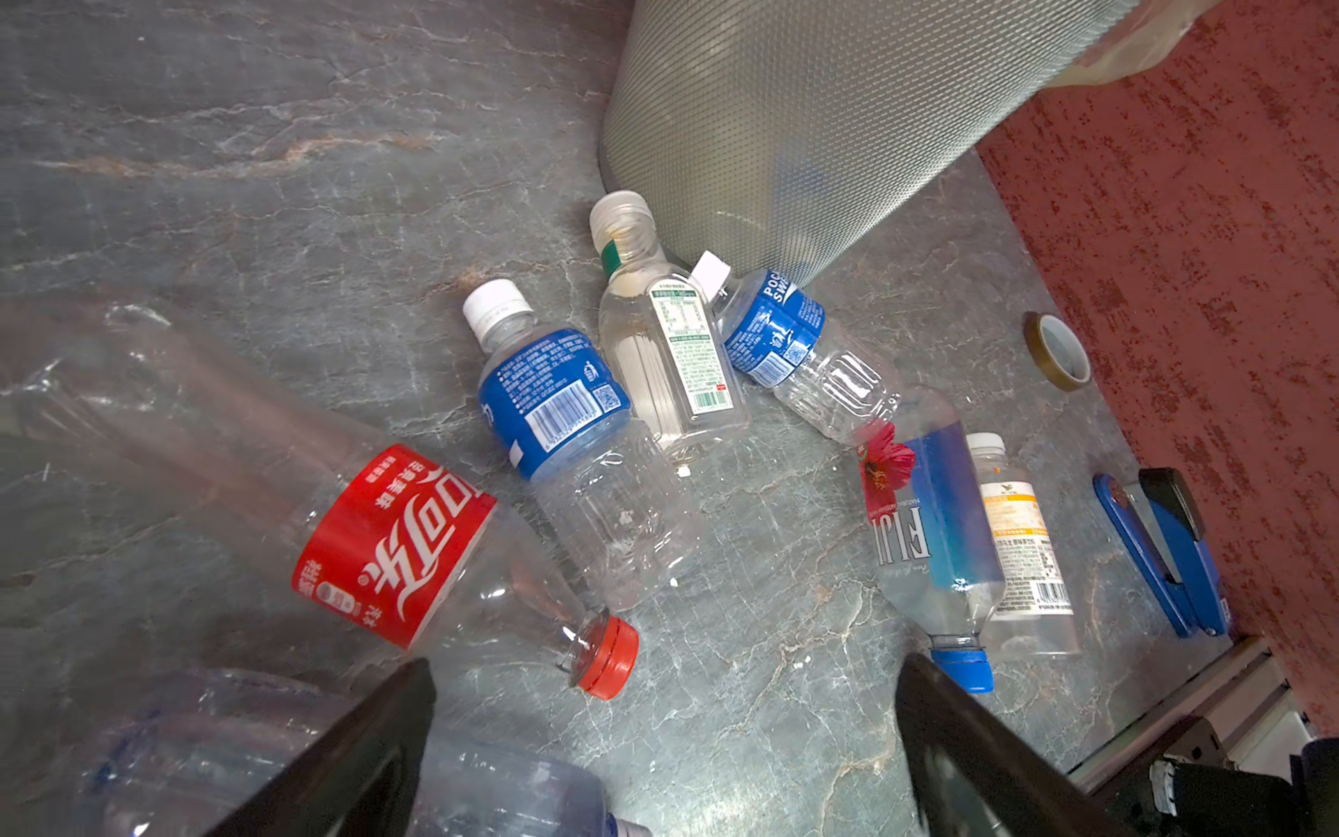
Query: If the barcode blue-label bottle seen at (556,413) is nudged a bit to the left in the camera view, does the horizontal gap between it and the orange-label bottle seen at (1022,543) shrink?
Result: no
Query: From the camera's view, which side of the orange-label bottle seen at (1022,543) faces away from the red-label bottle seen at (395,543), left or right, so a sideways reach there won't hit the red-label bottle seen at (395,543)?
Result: right
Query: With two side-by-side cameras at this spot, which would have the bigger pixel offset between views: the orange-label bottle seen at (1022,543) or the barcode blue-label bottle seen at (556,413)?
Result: the barcode blue-label bottle
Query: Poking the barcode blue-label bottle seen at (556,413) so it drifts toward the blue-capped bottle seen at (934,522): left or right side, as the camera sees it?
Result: left
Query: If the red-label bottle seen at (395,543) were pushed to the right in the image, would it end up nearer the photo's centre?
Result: yes
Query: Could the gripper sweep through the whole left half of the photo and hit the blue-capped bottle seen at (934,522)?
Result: no
